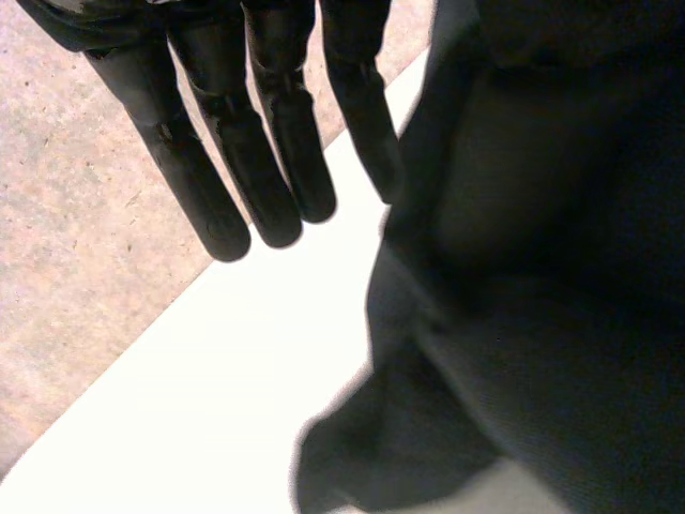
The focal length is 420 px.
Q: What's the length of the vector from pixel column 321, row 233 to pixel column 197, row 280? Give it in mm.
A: 225
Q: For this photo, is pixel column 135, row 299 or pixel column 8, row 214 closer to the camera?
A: pixel column 8, row 214
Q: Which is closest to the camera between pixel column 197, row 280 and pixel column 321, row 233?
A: pixel column 321, row 233
